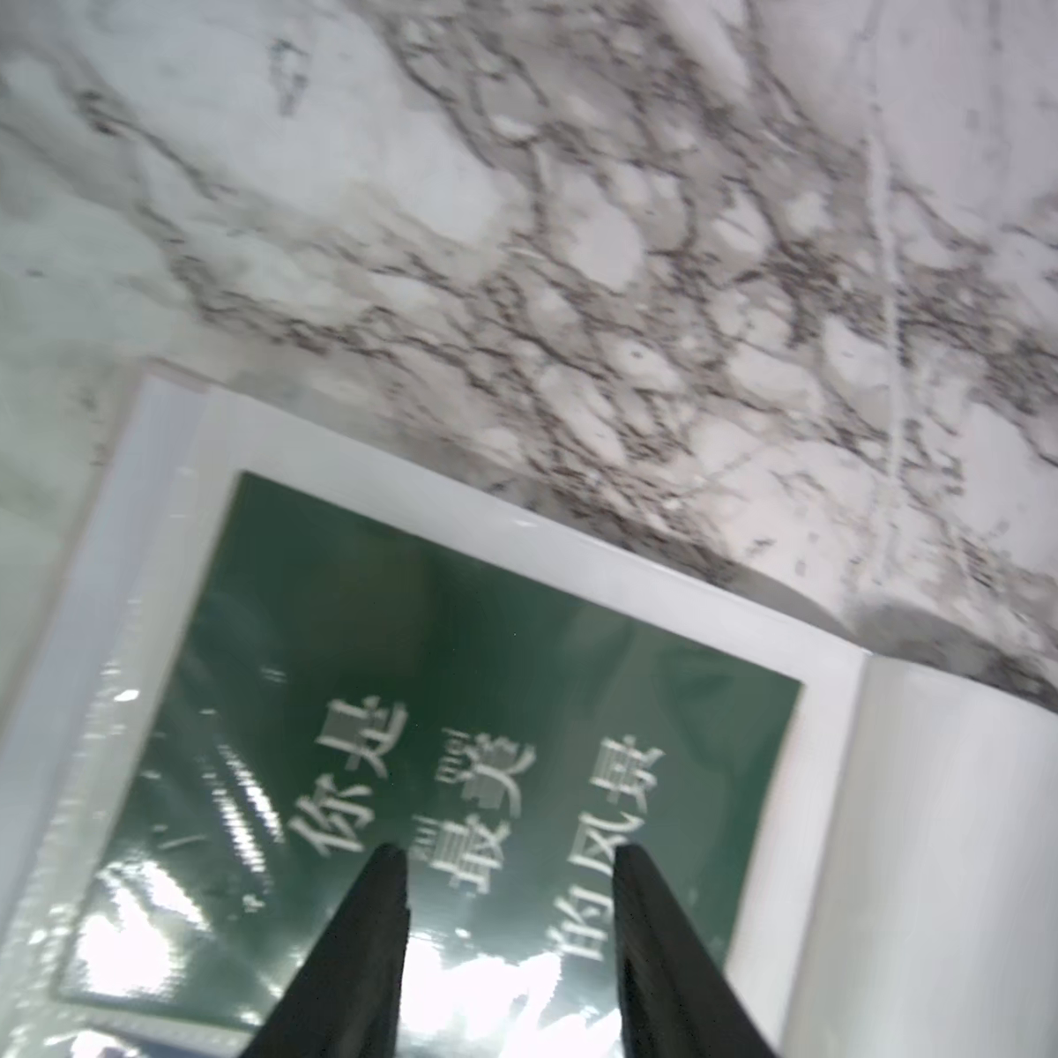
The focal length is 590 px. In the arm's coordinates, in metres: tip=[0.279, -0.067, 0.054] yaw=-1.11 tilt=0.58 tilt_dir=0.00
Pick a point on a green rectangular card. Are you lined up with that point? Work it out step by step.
Green rectangular card: at (401, 696)
Going straight down, the gripper lands at: (455, 795)
Gap right in the picture ≈ -0.011 m
Gap up in the picture ≈ 0.020 m
Picture right, in the arm's axes = (cos(yaw), sin(yaw)) = (cos(-1.11), sin(-1.11)) = (0.445, -0.896)
Picture up, in the arm's axes = (-sin(yaw), cos(yaw)) = (0.896, 0.445)
Move = gap right × picture right + gap up × picture up = -0.011 × (0.445, -0.896) + 0.020 × (0.896, 0.445) = (0.013, 0.019) m
New position = tip + move = (0.279, -0.067) + (0.013, 0.019) = (0.292, -0.048) m
Length of the move = √(0.013² + 0.019²) = 0.023 m
Lined up (within 0.02 m)? 0.023 ≥ 0.02, so no
